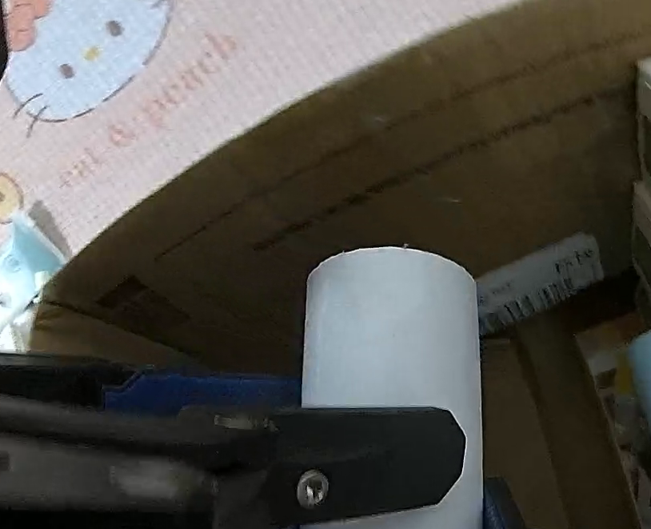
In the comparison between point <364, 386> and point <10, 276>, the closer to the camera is point <364, 386>.
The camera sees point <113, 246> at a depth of 145 mm.
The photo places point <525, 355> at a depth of 236 mm.
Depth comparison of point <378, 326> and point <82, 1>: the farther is point <82, 1>.
